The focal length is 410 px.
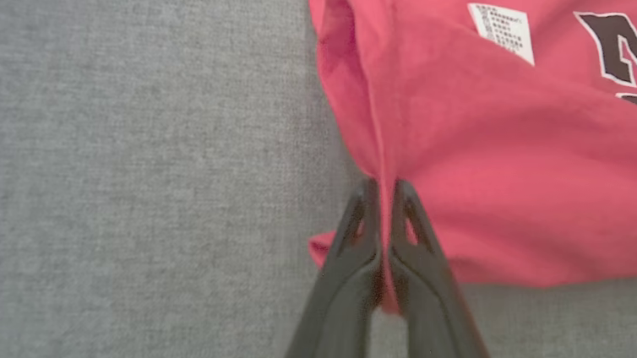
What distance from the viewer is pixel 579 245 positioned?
13.2cm

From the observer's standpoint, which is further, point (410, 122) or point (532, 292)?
point (532, 292)

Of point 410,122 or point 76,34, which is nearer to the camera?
point 410,122

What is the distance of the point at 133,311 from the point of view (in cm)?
12.9

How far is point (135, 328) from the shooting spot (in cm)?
12.8

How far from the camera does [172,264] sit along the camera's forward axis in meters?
0.13

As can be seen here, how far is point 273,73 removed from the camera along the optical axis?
15.3 cm

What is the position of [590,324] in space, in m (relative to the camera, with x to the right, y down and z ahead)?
(0.109, 0.060, 0.153)

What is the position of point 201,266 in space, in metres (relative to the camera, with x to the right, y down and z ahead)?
(-0.035, 0.026, 0.134)

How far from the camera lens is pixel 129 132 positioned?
14.0cm

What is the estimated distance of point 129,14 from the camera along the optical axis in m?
0.15

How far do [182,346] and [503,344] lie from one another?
0.11 meters

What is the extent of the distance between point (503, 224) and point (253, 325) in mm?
85

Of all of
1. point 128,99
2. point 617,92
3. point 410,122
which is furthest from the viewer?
point 617,92

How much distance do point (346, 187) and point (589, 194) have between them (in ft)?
0.28

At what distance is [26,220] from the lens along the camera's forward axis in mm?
129

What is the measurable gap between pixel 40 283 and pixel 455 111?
130 millimetres

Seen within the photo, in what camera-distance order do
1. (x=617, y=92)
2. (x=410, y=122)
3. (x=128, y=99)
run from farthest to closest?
1. (x=617, y=92)
2. (x=128, y=99)
3. (x=410, y=122)

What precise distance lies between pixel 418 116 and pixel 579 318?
0.362 feet

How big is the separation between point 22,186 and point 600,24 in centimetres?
24.9

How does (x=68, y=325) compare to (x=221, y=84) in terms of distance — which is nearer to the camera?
(x=68, y=325)

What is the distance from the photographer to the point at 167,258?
13.3 cm

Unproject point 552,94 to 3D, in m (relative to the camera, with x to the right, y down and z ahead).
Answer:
(0.083, -0.030, 0.135)
